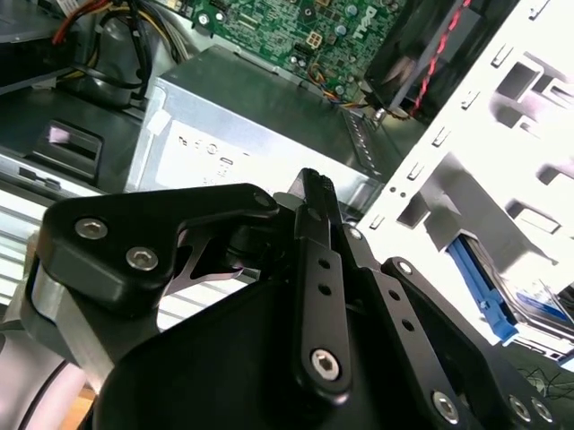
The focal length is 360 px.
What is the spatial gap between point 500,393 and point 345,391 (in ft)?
0.135

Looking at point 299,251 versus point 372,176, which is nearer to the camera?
point 299,251

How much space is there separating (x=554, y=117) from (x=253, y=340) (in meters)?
0.394

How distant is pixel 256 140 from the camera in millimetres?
202

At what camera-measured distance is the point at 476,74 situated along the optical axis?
16.5 cm

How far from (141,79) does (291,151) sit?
20.7cm

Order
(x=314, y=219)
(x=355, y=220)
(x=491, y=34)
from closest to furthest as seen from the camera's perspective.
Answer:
(x=314, y=219) < (x=491, y=34) < (x=355, y=220)

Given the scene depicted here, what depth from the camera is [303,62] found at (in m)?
0.301

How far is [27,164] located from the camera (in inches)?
8.13

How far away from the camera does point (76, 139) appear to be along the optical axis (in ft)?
0.688

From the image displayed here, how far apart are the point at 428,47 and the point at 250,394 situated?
17.4 cm

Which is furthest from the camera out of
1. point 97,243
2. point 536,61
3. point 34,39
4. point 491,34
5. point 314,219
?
point 536,61

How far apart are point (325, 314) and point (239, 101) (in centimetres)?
16.9

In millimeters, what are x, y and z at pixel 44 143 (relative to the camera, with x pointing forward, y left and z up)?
(210, 144, 41)

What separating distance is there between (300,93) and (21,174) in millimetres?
215

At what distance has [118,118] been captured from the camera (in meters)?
0.337

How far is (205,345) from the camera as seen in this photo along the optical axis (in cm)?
6.6

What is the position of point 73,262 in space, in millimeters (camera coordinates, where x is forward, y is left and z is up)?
(70, 42, -10)

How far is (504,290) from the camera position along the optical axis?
0.308m

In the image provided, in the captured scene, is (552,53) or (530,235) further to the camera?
(530,235)

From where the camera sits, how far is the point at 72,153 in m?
0.214

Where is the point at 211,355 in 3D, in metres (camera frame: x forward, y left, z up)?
(0.065, 0.014, -0.026)
